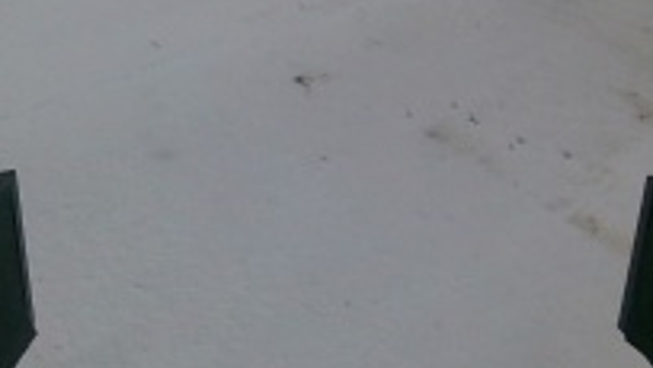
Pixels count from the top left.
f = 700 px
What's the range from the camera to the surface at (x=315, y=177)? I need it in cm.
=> 20.0
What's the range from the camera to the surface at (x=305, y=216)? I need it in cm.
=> 18.7
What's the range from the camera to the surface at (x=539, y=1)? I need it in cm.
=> 30.8
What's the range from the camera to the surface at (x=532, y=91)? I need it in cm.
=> 24.9
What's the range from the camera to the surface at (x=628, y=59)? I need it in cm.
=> 27.2
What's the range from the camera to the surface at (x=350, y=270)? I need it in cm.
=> 17.3
